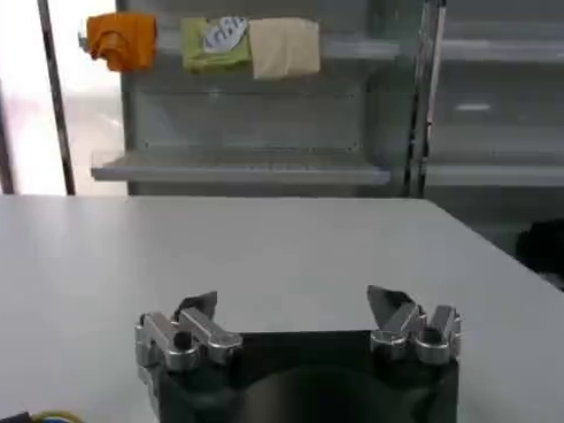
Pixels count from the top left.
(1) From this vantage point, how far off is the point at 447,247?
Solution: 44.3 cm
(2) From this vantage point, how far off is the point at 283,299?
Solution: 32.4 cm
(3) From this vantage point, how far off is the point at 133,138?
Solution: 148.1 cm
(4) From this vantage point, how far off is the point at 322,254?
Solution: 41.7 cm
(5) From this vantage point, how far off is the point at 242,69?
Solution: 106.7 cm
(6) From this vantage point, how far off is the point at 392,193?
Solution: 115.2 cm
